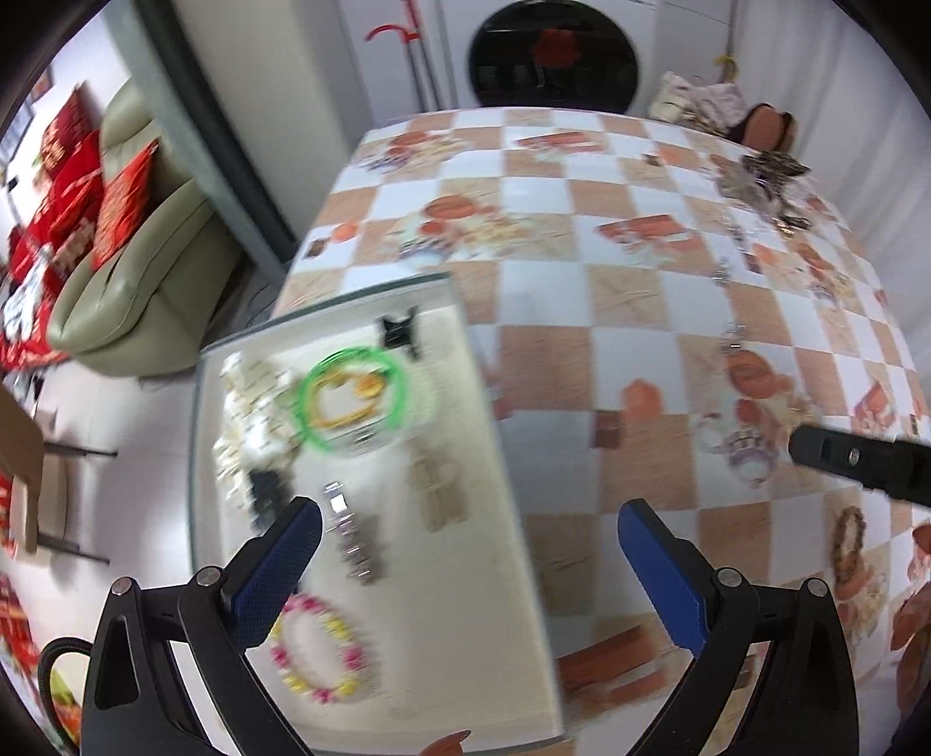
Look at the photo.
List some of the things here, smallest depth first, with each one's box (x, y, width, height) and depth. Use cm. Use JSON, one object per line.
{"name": "pink and yellow bracelet", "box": [271, 594, 97, 110], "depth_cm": 16.3}
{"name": "white tray", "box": [190, 274, 374, 480], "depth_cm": 17.0}
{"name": "silver hair clip", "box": [324, 482, 50, 102], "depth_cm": 18.6}
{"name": "green bangle", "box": [294, 347, 114, 104], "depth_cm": 22.5}
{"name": "silver hair clip", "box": [720, 323, 27, 33], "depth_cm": 22.6}
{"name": "gold bracelet", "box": [311, 370, 75, 60], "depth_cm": 22.8}
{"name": "silver hair clip", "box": [711, 259, 21, 27], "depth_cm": 24.9}

